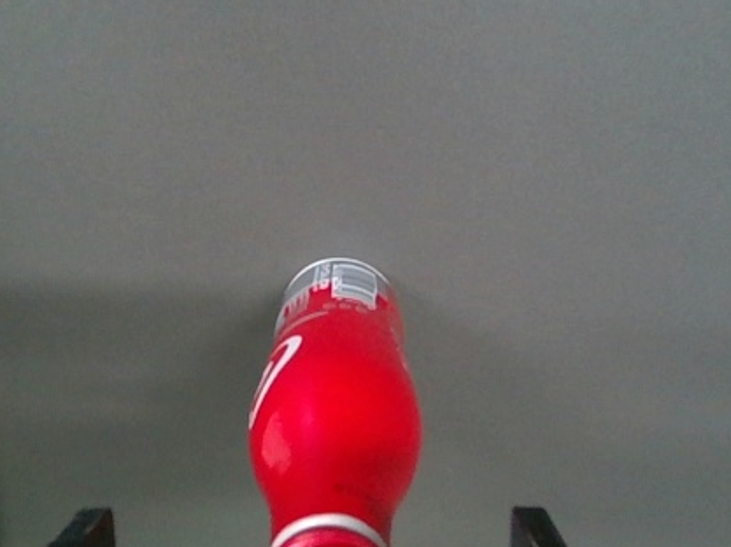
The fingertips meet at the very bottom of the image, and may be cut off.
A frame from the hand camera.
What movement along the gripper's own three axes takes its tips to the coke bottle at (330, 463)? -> Right 0.6 cm; up 1.1 cm; forward 0.7 cm
